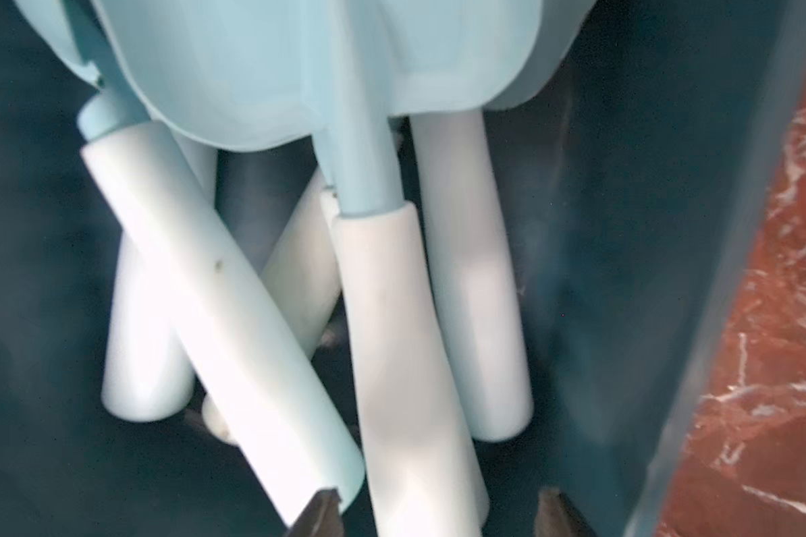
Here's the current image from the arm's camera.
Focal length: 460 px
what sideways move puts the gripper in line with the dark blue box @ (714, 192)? Right: 4.6 cm
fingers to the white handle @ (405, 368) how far 2.8 cm
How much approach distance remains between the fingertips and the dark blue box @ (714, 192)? 1.0 cm
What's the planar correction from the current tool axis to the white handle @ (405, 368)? Left: 0.8 cm and up: 2.3 cm
